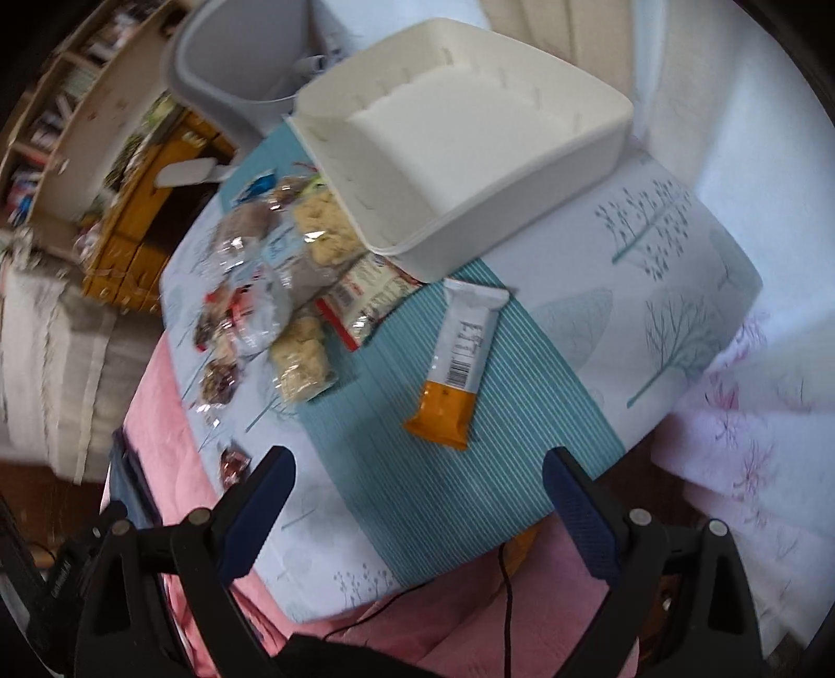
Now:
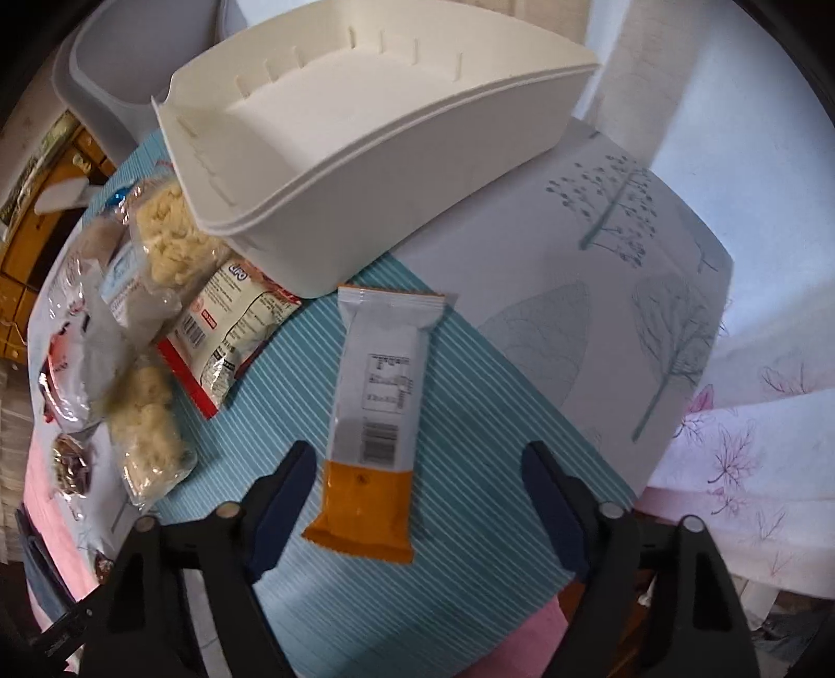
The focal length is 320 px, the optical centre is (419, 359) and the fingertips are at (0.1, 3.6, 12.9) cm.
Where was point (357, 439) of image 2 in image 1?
[446, 369]
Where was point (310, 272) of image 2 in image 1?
[429, 270]
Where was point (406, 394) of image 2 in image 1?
[478, 347]
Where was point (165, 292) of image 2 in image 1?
[326, 269]
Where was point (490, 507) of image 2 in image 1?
[521, 428]
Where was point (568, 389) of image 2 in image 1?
[584, 360]
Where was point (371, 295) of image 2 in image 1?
[464, 286]
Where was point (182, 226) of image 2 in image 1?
[335, 225]
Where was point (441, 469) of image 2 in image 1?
[494, 397]
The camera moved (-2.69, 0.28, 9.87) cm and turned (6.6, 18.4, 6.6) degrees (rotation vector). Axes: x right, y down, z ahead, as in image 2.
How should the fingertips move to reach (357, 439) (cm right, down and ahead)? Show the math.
Match in image 1: (446, 369)
Lens distortion: small
Without the rotation = (446, 369) rotated by (-6.6, -18.4, -6.6) degrees = (345, 410)
Shift in y = 410 - 439 = -29 px
Pixels from centre = 410 - 359 = 51 px
Depth = (focal length · move down - pixels from centre · move ahead) / shift = (320 · 0.28 - 51 · 9.87) / (-29) = (89.6 - 503.37) / (-29) = -413.77 / (-29) = 14.3 cm
Right of the camera ≈ -2.9 cm
Down from the camera ≈ 3.6 cm
From the fingertips = (right, down, depth) - fingertips = (-2.9, 3.6, 14.3) - (0.1, 3.6, 12.9) = (-3.0, 0.0, 1.4) cm
Is that point where the fingertips would close? maybe
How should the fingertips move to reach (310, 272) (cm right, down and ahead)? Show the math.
Match in image 1: (429, 270)
Lens distortion: small
Without the rotation = (429, 270) rotated by (-6.6, -18.4, -6.6) degrees = (316, 311)
Shift in y = 311 - 272 = 39 px
Pixels from centre = 311 - 359 = -48 px
Depth = (focal length · move down - pixels from centre · move ahead) / shift = (320 · 0.28 - (-48) · 9.87) / 39 = (89.6 - (-473.76)) / 39 = 563.36 / 39 = 14.4 cm
Right of the camera ≈ -5.3 cm
Down from the camera ≈ -4.2 cm
From the fingertips = (right, down, depth) - fingertips = (-5.3, -4.2, 14.4) - (0.1, 3.6, 12.9) = (-5.4, -7.8, 1.5) cm
Is that point where the fingertips would close? no
